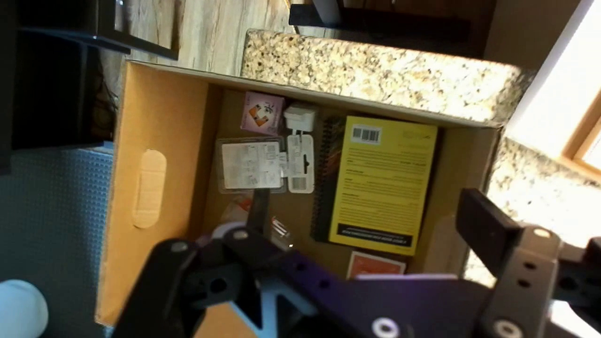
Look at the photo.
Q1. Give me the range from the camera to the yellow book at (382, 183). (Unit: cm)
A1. Around 54.7 centimeters.

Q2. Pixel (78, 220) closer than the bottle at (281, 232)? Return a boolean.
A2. False

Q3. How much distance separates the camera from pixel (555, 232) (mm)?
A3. Somewhere near 554 millimeters.

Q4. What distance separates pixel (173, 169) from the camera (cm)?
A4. Approximately 50.6 centimeters.

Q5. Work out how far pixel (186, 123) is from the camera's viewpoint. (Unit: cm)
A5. Roughly 51.6 centimeters.

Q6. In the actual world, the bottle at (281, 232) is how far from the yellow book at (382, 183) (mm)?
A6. approx 188 millimeters

